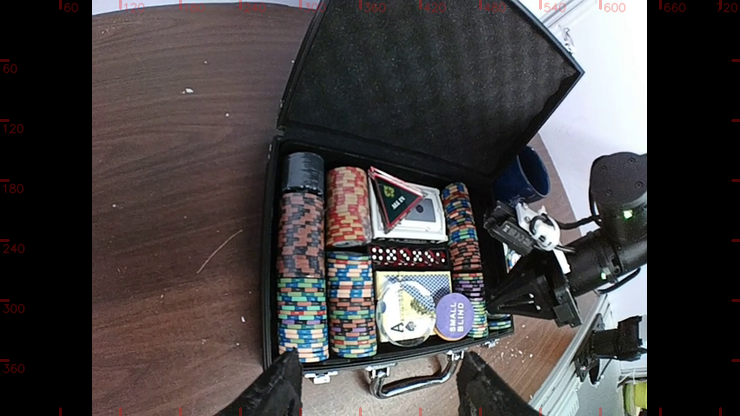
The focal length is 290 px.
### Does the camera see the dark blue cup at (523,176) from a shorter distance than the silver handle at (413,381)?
no

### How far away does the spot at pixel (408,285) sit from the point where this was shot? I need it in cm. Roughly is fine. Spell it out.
twenty-seven centimetres

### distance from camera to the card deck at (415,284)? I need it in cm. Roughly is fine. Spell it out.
twenty-seven centimetres

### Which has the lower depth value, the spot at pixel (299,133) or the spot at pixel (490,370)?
the spot at pixel (490,370)

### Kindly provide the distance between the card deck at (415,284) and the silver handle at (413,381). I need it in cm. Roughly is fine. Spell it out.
ten centimetres

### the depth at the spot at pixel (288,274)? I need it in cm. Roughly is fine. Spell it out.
twenty-one centimetres

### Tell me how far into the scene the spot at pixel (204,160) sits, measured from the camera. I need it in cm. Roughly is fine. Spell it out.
twenty-four centimetres

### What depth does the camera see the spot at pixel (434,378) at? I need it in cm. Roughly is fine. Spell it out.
twenty-seven centimetres

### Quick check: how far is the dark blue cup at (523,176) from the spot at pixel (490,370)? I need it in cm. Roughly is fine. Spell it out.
thirty-three centimetres

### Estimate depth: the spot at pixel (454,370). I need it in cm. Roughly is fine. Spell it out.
twenty-eight centimetres

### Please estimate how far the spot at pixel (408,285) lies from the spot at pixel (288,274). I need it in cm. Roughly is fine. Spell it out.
twelve centimetres

